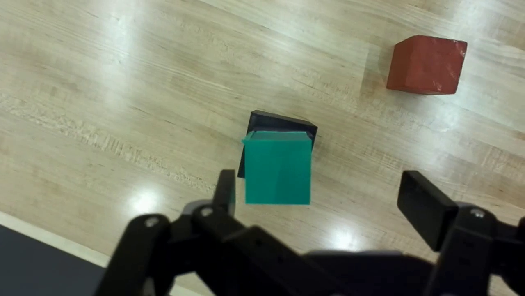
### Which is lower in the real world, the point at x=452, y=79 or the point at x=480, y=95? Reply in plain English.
The point at x=480, y=95 is lower.

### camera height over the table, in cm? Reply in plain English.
The camera is at 36.3 centimeters.

